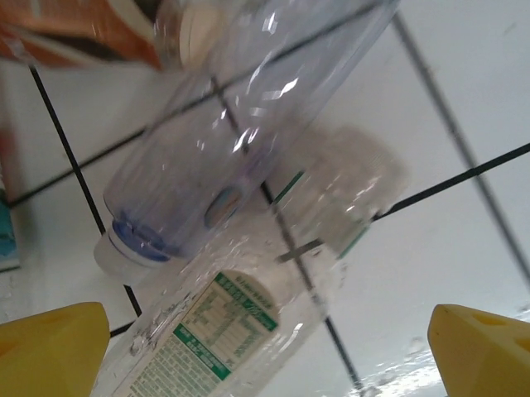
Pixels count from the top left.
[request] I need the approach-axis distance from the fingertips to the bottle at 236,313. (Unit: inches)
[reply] 0.9 inches.
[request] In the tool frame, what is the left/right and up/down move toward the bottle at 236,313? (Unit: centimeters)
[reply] Left 1.2 centimeters; down 2.0 centimeters.
